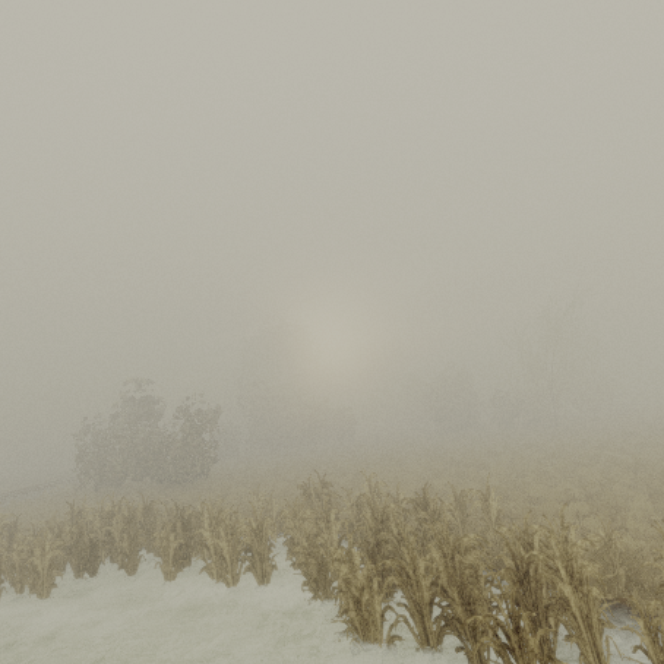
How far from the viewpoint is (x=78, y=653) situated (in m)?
9.13

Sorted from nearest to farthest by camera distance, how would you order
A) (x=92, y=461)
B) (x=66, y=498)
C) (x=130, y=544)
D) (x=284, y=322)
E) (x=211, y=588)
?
1. (x=211, y=588)
2. (x=130, y=544)
3. (x=66, y=498)
4. (x=92, y=461)
5. (x=284, y=322)

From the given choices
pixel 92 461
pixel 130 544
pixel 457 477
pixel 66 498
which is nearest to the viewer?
pixel 130 544

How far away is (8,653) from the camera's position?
367 inches

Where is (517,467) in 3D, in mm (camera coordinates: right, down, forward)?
(7560, 5661, 20243)

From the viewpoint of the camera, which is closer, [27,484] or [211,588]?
[211,588]

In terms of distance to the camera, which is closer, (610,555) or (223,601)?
(610,555)

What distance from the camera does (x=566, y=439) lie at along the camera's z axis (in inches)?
1182

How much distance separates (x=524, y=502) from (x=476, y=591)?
9.06 meters

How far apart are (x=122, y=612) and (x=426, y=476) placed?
14.6 metres

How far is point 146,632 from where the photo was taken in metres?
9.77

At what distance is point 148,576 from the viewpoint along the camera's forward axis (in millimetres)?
12958

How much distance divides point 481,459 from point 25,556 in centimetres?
1946

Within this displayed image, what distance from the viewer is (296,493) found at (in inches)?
828

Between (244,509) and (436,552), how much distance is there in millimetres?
12641

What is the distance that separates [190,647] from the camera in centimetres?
905

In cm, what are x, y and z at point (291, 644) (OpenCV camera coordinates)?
(-79, 584, 887)

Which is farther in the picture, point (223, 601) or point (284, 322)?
point (284, 322)

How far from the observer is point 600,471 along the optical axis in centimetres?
1734
